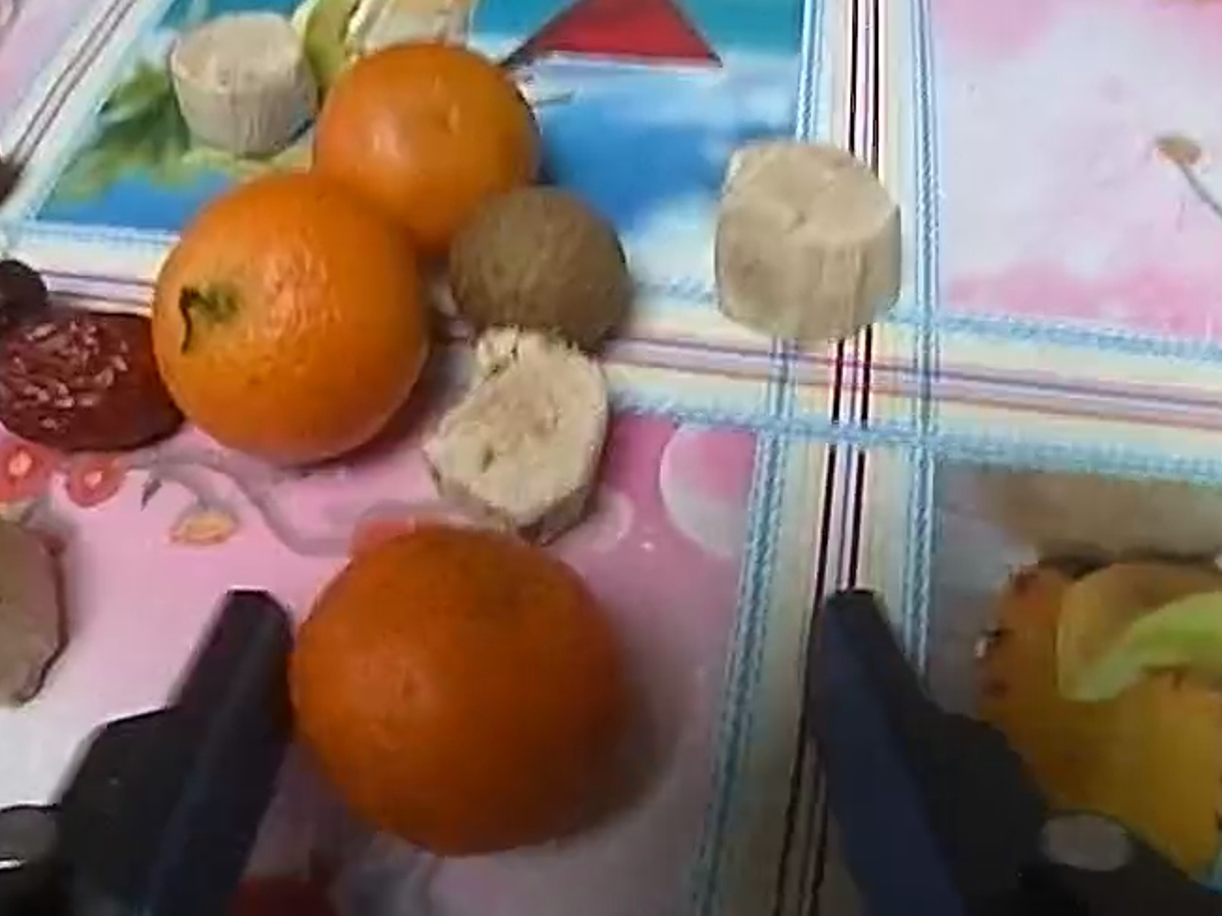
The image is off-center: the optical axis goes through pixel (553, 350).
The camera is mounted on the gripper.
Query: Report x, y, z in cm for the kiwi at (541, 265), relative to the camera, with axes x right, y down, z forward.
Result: [0.0, -0.8, 14.2]
